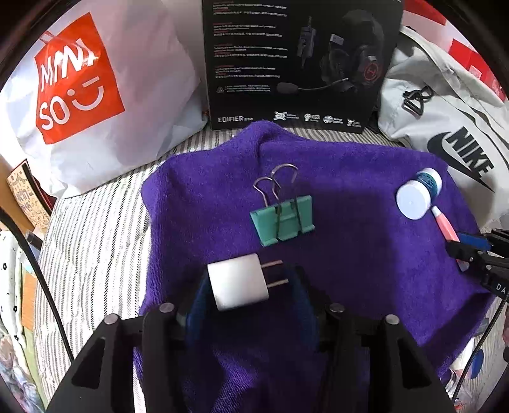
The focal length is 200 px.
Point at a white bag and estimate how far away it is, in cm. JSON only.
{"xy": [103, 105], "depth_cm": 8.7}
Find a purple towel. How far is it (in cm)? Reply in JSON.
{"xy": [379, 263], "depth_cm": 12.9}
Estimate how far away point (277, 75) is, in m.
0.16
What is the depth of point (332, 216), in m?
0.15
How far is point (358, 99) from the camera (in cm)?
17.9
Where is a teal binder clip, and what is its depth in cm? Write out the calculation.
Pixel: (282, 221)
Endpoints: (250, 214), (299, 196)
Size in the image = sqrt((299 - 250)^2 + (214 - 196)^2) = 52 px
Actual size: about 3.5 cm
Distance from the camera = focal length * actual size / size in the image = 200 * 3.5 / 52 = 13.5 cm
